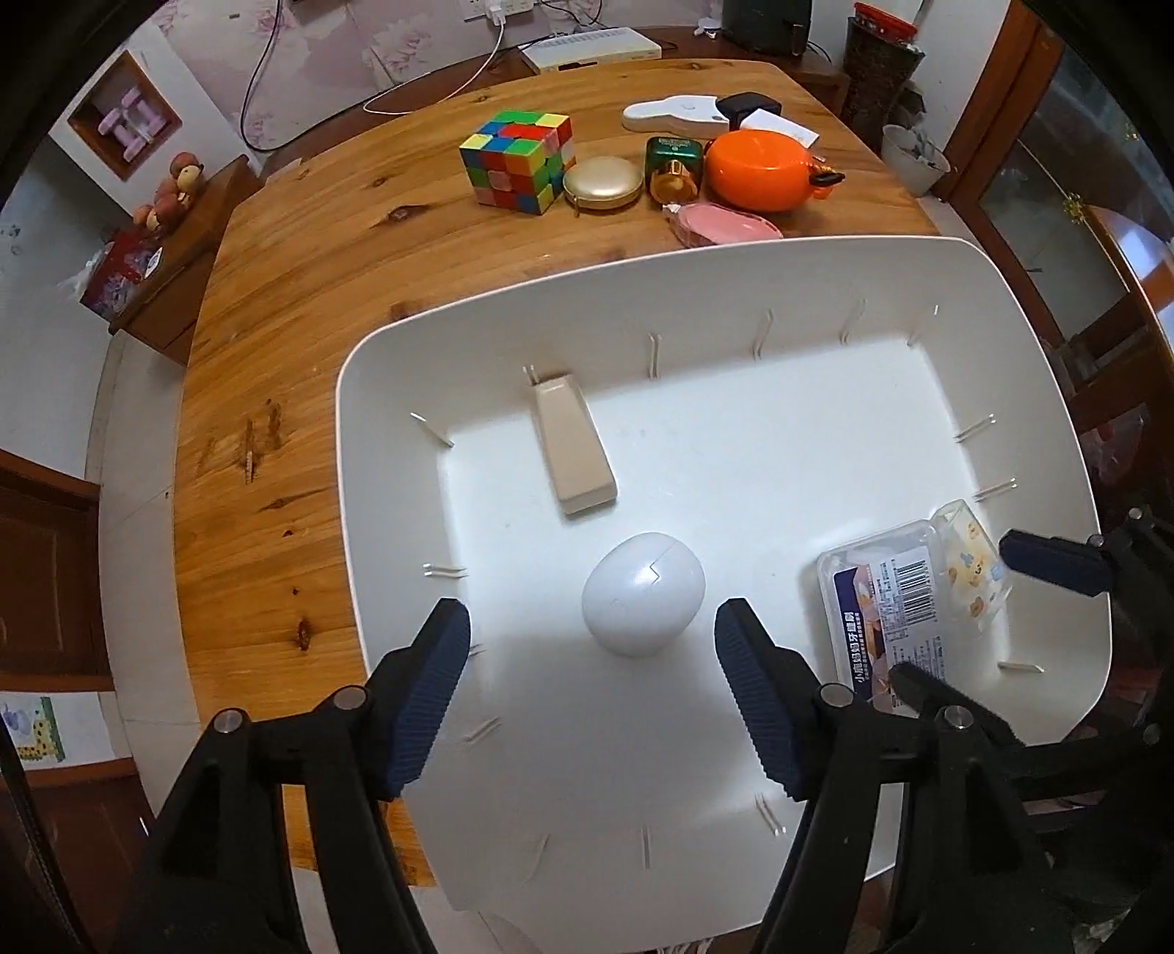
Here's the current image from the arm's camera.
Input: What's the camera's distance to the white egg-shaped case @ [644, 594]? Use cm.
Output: 18.2 centimetres
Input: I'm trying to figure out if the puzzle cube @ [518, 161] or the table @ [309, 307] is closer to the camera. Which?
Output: the puzzle cube
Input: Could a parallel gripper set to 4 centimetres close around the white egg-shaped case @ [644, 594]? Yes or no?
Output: no
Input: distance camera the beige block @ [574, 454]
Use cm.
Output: 17.9 centimetres
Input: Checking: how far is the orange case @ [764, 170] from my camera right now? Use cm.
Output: 20.5 centimetres
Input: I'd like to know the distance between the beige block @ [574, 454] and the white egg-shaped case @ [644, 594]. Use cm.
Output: 6.4 centimetres
